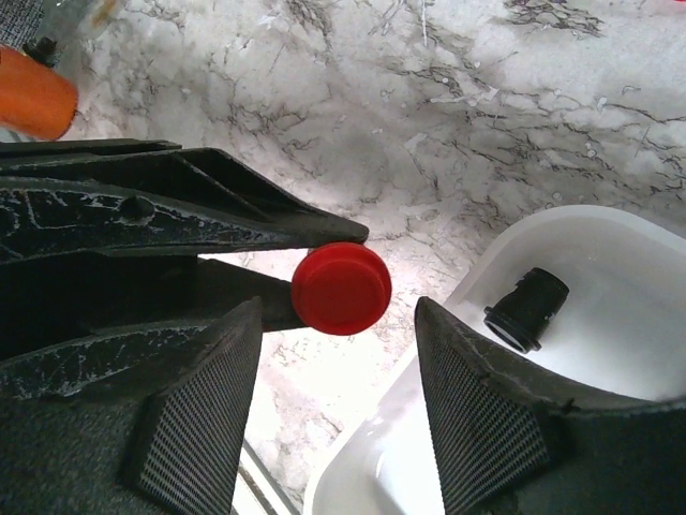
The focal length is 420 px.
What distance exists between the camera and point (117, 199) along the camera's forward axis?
0.118m

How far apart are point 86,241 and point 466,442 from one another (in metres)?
0.112

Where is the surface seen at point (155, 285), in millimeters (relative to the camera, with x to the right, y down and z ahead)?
(-76, 10, 168)

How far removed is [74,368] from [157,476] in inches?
3.30

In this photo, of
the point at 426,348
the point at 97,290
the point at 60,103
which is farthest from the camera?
the point at 60,103

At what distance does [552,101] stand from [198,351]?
27.3 centimetres

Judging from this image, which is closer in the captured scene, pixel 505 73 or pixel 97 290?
pixel 97 290

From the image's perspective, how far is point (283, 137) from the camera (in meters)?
0.362

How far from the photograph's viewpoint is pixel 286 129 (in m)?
0.362

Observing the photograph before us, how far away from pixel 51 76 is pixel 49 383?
50.8 cm

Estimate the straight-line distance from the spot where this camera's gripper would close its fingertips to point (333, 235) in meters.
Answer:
0.027

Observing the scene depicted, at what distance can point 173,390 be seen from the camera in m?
0.072

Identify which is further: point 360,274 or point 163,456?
point 360,274

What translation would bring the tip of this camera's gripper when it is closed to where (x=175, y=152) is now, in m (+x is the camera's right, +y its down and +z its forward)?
(-0.058, -0.058, 0.007)

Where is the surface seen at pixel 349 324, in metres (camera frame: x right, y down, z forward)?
(0.002, 0.023, 0.150)

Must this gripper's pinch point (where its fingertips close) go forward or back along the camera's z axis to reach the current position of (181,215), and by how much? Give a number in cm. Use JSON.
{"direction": "back", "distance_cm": 2.1}

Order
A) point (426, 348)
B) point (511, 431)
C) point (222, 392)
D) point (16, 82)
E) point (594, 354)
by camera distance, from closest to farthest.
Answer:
point (511, 431)
point (222, 392)
point (426, 348)
point (594, 354)
point (16, 82)

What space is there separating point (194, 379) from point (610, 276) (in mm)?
241

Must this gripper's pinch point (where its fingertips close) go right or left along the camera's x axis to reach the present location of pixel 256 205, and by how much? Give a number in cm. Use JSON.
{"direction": "left", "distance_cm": 2.8}

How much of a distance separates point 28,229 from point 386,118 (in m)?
0.262

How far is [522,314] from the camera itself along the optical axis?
0.229m

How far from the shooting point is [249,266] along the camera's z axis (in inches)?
14.05

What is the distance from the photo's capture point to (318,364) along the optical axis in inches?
12.42

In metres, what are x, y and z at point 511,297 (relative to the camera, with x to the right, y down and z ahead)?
(0.094, 0.021, 0.236)

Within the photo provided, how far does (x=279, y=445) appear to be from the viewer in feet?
1.050

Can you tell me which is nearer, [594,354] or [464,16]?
[594,354]

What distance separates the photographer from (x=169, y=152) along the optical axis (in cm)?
15.3
